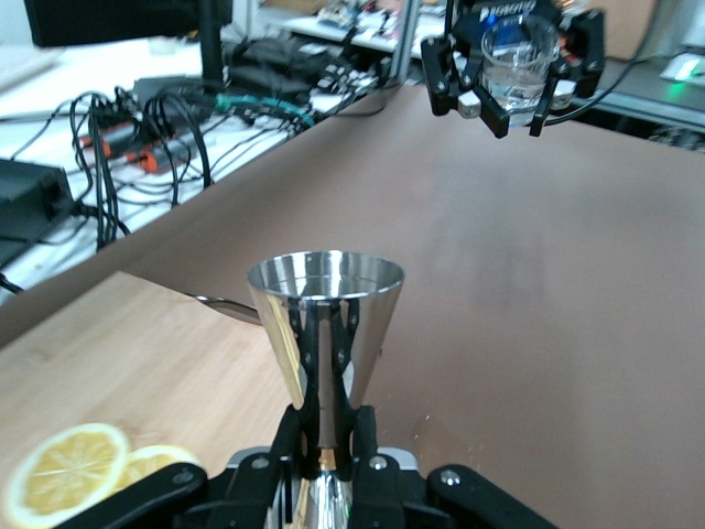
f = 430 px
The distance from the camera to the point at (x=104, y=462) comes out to 24.2 cm.
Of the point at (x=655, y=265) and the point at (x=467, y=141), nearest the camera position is the point at (x=655, y=265).
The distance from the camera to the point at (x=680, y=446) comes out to 33.4 cm.
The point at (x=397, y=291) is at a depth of 12.6 cm.
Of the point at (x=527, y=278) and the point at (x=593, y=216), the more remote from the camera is the point at (x=593, y=216).
